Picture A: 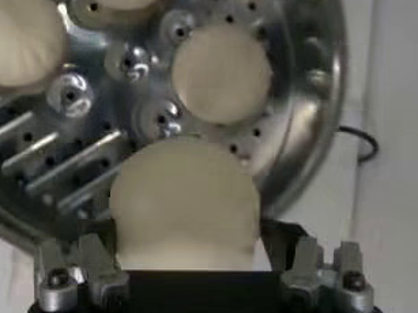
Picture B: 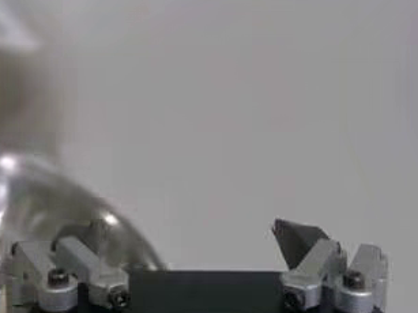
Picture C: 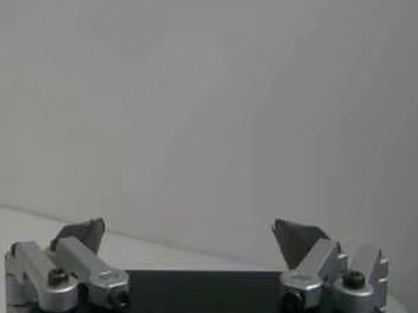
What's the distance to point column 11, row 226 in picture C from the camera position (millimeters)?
500

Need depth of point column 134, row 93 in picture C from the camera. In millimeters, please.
516

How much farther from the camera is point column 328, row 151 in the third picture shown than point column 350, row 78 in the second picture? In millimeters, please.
69

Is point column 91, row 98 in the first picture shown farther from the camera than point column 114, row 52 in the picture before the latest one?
no

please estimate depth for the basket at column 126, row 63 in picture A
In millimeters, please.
348

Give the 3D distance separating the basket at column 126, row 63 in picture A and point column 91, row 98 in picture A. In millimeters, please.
40

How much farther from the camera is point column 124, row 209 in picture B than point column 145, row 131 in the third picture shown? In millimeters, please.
165

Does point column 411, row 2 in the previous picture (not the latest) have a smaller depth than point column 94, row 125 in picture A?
no

